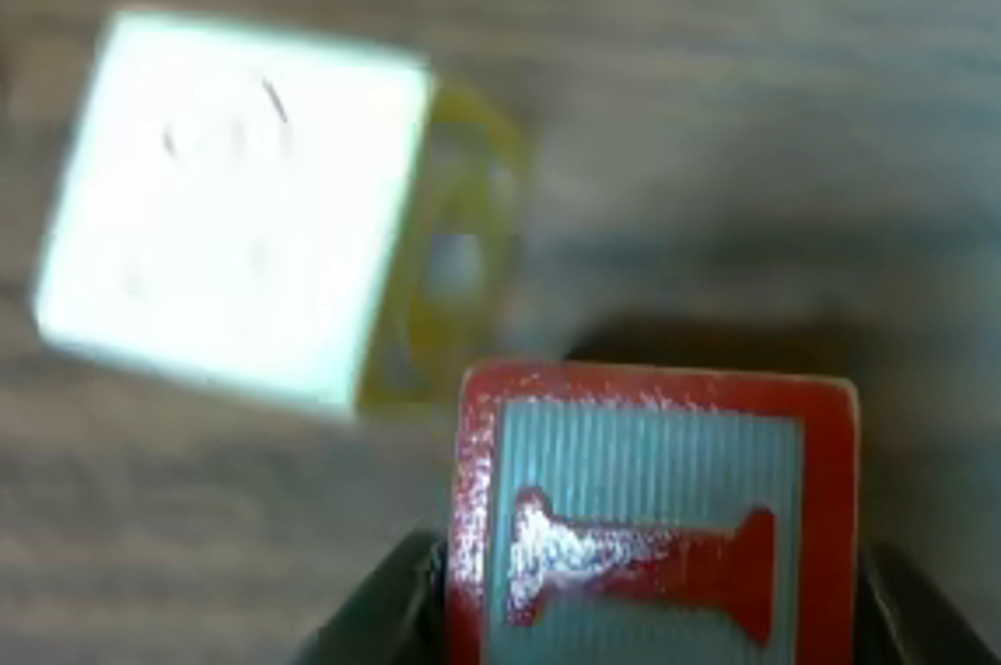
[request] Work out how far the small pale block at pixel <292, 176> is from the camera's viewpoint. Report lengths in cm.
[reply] 9.3 centimetres
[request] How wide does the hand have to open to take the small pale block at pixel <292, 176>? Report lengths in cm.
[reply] 4.1 centimetres
